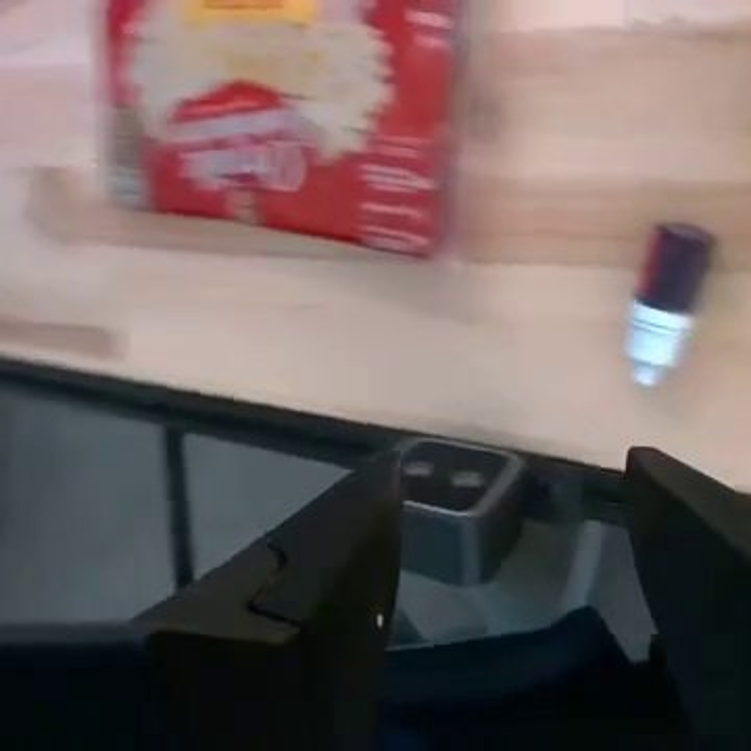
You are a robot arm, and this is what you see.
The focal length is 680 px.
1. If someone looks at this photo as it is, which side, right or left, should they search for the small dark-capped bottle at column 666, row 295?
Right.
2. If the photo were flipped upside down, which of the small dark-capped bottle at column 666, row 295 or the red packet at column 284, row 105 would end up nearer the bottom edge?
The red packet.
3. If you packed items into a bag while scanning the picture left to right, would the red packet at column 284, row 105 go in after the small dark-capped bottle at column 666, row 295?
No.
